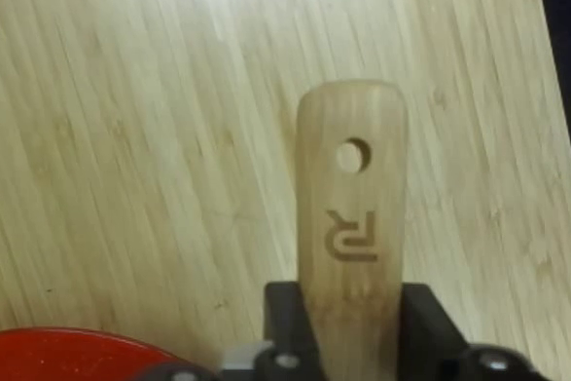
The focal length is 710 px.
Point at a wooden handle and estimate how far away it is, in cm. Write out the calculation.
Location: (352, 193)
Edge pixels: (298, 274), (402, 277)
Apparent span = sqrt((402 - 298)^2 + (277 - 274)^2) = 104 px
Physical span: about 2.3 cm
Depth = focal length * physical span / apparent span = 710 * 2.3 / 104 = 15.7 cm
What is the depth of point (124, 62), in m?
0.33
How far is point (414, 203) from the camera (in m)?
0.35
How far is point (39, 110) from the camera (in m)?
0.33
